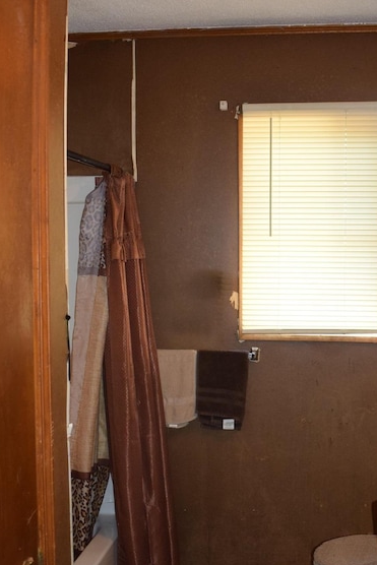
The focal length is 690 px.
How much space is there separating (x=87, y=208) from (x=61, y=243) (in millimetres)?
1258

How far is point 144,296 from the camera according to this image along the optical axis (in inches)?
120

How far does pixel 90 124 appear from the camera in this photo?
3.28 meters

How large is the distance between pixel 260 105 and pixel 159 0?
0.64m

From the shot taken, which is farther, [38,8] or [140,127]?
[140,127]

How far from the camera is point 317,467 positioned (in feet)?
10.3

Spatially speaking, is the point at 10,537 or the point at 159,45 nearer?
the point at 10,537

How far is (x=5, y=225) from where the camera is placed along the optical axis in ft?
4.74

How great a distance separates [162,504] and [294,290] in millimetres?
1121

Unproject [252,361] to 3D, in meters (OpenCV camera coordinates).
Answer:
(0.30, 0.36, 3.17)

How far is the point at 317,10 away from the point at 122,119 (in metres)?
1.00

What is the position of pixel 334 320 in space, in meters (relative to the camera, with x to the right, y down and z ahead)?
(0.66, 0.17, 3.09)

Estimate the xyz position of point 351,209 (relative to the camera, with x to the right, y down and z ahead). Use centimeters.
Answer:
(73, -33, 307)

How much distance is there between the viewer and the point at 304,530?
318 centimetres

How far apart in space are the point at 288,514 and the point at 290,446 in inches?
12.7

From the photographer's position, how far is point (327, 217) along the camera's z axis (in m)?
3.09

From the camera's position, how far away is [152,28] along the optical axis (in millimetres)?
3156

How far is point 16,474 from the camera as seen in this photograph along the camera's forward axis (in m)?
1.49

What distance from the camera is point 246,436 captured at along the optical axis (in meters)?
3.19

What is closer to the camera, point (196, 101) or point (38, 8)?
point (38, 8)

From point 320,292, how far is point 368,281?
8.6 inches
